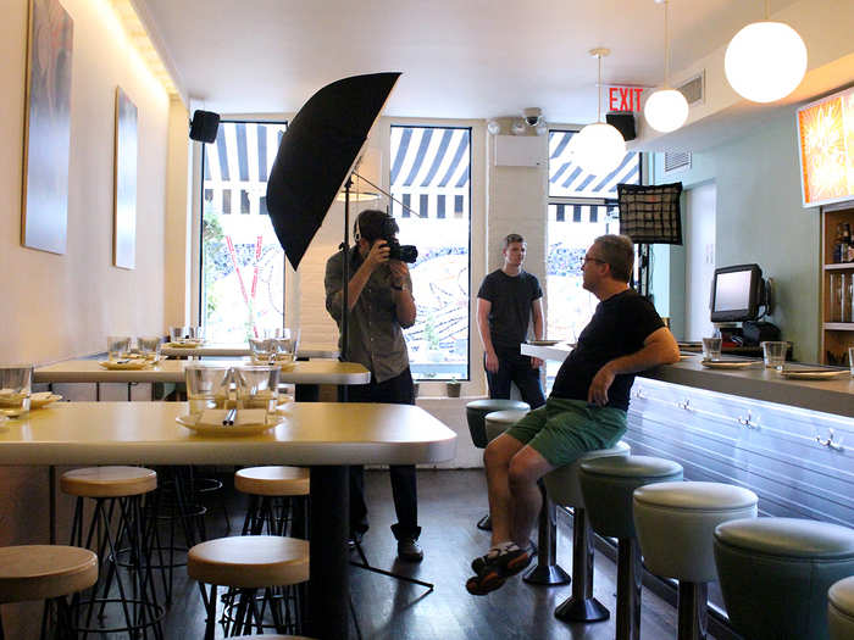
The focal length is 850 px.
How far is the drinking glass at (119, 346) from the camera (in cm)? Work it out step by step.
Edge pixels: (119, 336), (119, 359)
Real size ≈ 8.6 cm
Apparent size = 359 - 336 = 23 px
Depth = focal length · real size / apparent size = 850 · 8.6 / 23 = 317.8 cm
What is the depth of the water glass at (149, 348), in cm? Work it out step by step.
Edge pixels: (154, 336), (154, 363)
Real size ≈ 10.6 cm
Apparent size = 363 - 336 = 27 px
Depth = focal length · real size / apparent size = 850 · 10.6 / 27 = 333.7 cm
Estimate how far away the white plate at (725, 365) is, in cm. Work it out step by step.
Edge pixels: (701, 363), (756, 363)
Real size ≈ 18.0 cm
Apparent size = 756 - 701 = 55 px
Depth = focal length · real size / apparent size = 850 · 18.0 / 55 = 278.2 cm
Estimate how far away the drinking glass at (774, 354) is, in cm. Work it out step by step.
Edge pixels: (778, 341), (778, 370)
Real size ≈ 9.3 cm
Apparent size = 370 - 341 = 29 px
Depth = focal length · real size / apparent size = 850 · 9.3 / 29 = 272.6 cm
